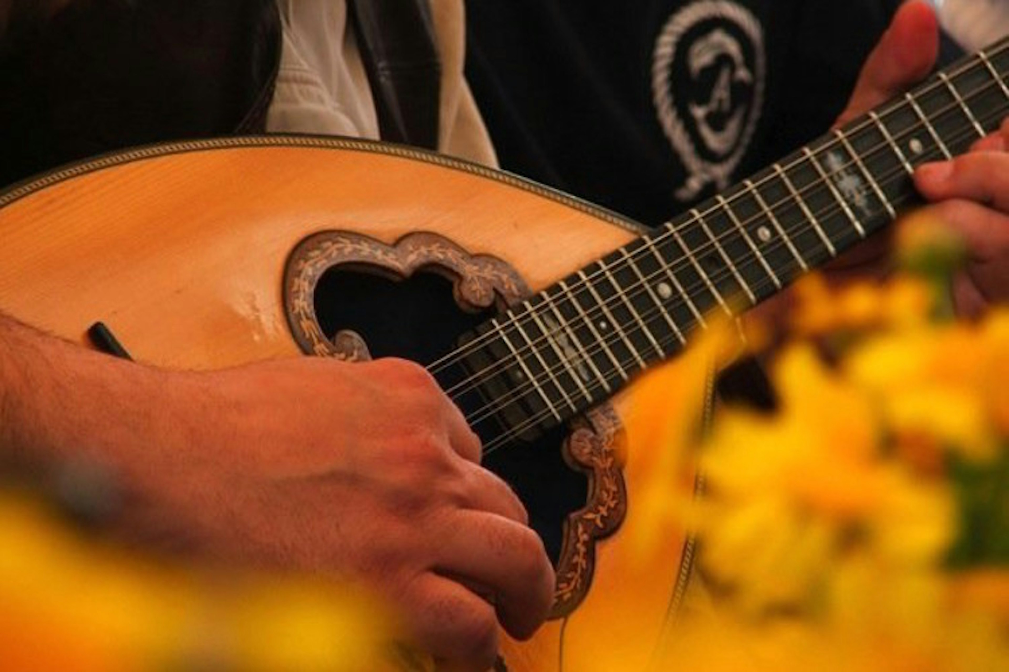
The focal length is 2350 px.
**Question:** Estimate the actual length of the scroll-shaped sound hole located at (432, 327). Give it in centimeters. Leave out the unit.
**Answer:** 13.4

**Question:** Need the decorative inlay around sound hole located at (469, 297)'s length. Give it in centimeters. Leave out the unit.
**Answer:** 13.1

**Question:** What's the overall length of the fret wire located at (576, 342)? Give it in centimeters. Leave out the unit.
**Answer:** 3.9

